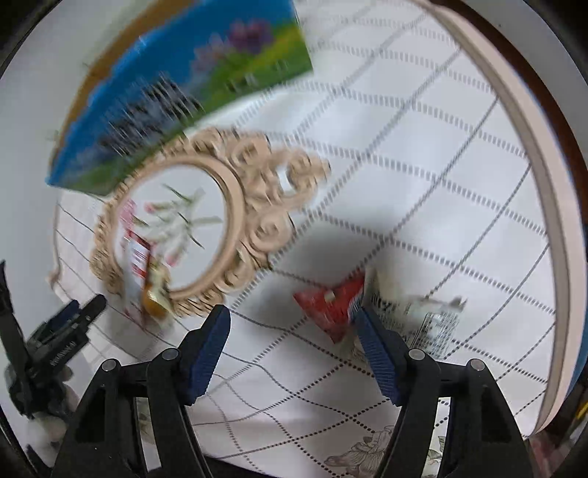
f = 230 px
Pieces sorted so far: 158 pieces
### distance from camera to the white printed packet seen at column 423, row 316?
Around 147mm

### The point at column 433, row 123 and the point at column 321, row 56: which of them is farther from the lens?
The point at column 321, row 56

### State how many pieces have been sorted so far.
158 pieces

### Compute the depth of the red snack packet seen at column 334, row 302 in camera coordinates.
Around 174mm

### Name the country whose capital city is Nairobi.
Nairobi is the capital of Kenya.

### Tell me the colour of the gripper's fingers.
The gripper's fingers are black.

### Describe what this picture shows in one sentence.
A black gripper is held over a white patterned surface with a few small wrappers or packets on it, a decorative oval design, and a blue box with a floral print near the top.

